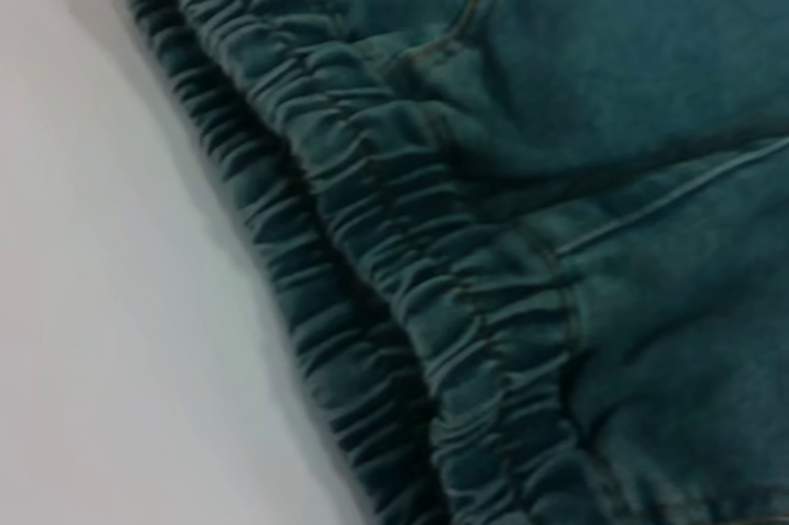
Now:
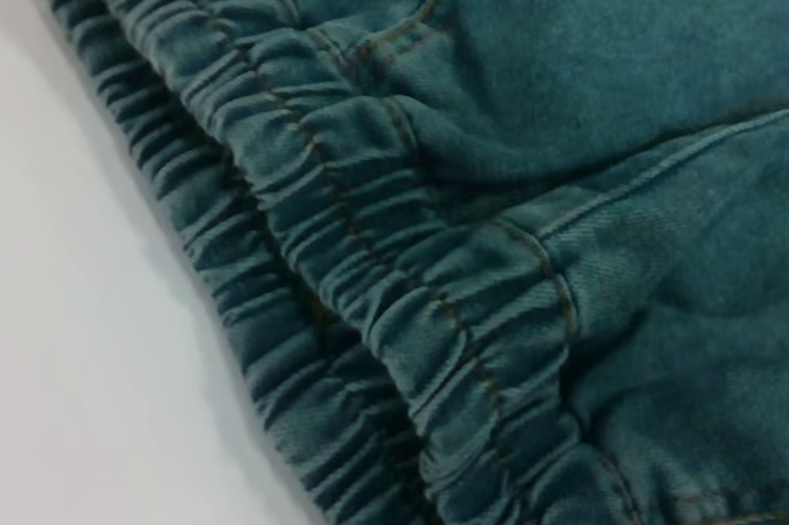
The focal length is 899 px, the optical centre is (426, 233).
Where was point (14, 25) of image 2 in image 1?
[102, 33]
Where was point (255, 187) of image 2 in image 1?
[308, 173]
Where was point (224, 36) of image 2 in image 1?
[284, 45]
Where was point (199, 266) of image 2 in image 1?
[257, 240]
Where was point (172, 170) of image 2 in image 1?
[237, 156]
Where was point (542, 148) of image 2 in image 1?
[558, 152]
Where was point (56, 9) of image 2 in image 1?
[139, 20]
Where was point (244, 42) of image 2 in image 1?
[301, 51]
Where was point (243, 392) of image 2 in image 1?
[289, 348]
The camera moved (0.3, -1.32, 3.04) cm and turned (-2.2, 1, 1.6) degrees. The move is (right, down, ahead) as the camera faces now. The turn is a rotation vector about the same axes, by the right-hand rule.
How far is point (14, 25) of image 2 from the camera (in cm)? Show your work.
In image 1: (102, 33)
Lens distortion: small
Without the rotation = (102, 33) rotated by (2.2, -1, -1.6) degrees = (75, 5)
Parallax in x = 75 - 14 = 61 px
Pixels from centre = 75 - 426 = -351 px
Depth = (focal length * move right - pixels from centre * move ahead) / parallax = (899 * 0.3 - (-351) * 3.04) / 61 = (269.7 - (-1067.04)) / 61 = 1336.74 / 61 = 21.9 cm
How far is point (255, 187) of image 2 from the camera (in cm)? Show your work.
In image 1: (308, 173)
Lens distortion: small
Without the rotation = (308, 173) rotated by (2.2, -1, -1.6) degrees = (289, 142)
Parallax in y = 142 - 187 = -45 px
Pixels from centre = 142 - 233 = -91 px
Depth = (focal length * move down - pixels from centre * move ahead) / parallax = (899 * (-1.32) - (-91) * 3.04) / (-45) = (-1186.68 - (-276.64)) / (-45) = -910.04 / (-45) = 20.2 cm
